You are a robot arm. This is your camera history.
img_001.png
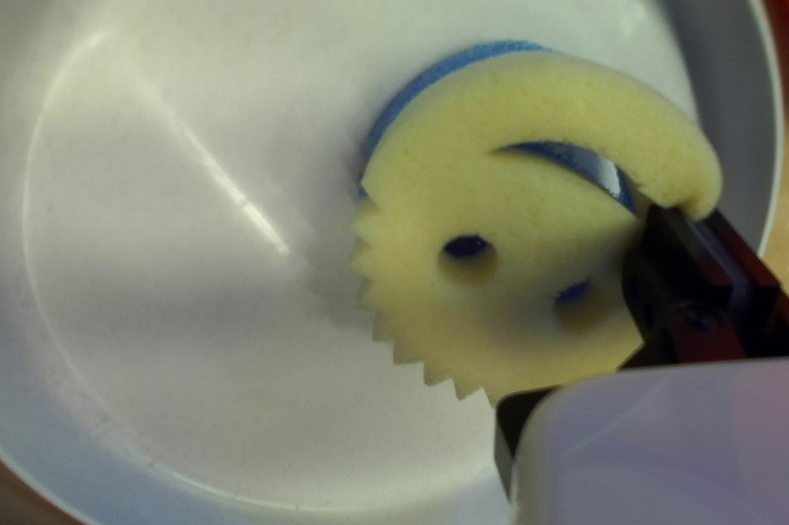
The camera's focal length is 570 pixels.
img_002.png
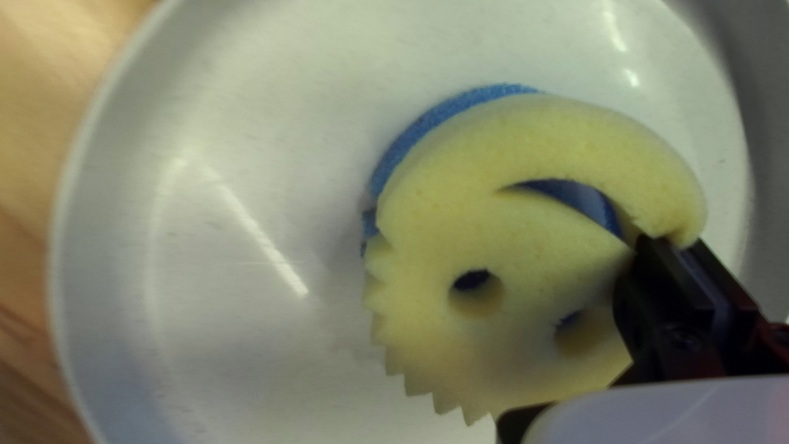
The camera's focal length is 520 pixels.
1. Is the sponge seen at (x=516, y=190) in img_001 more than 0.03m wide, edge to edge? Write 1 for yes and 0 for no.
1
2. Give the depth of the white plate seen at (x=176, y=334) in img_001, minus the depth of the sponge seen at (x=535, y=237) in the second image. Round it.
0.04m
